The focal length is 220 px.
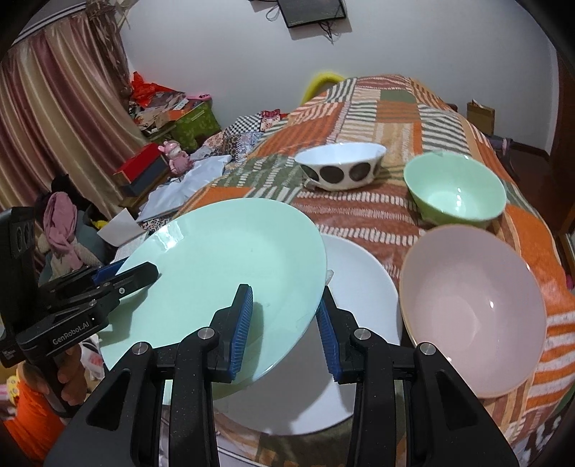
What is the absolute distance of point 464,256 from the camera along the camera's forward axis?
0.518 ft

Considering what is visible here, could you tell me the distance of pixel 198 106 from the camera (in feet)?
4.909

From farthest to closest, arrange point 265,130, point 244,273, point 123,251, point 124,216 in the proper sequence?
1. point 265,130
2. point 123,251
3. point 124,216
4. point 244,273

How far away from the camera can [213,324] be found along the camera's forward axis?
0.085m

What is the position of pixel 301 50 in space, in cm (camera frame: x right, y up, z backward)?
(14.4, 130.0, -112.0)

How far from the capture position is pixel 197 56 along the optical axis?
4.146 feet

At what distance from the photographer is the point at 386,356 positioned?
2.43 inches

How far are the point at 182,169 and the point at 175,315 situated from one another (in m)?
1.101

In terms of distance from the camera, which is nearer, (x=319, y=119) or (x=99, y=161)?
(x=319, y=119)

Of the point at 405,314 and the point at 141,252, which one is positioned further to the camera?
the point at 141,252

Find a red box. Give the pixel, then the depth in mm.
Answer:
(144, 162), 996 mm

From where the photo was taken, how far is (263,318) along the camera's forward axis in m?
0.114

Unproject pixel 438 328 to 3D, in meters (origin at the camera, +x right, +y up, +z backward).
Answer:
(0.137, -0.078, -0.145)

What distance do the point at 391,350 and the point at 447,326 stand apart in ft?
0.434

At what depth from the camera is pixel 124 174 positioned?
2.979 ft

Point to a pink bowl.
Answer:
(474, 309)

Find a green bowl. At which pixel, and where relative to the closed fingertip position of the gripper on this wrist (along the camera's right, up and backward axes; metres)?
(455,187), offset (0.250, 0.110, -0.112)

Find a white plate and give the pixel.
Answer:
(359, 287)

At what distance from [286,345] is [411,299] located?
0.110 m

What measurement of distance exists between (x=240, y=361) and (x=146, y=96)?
230.5 centimetres

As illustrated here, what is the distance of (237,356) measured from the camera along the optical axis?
74 mm

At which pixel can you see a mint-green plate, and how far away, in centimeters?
(223, 259), 16.4 centimeters
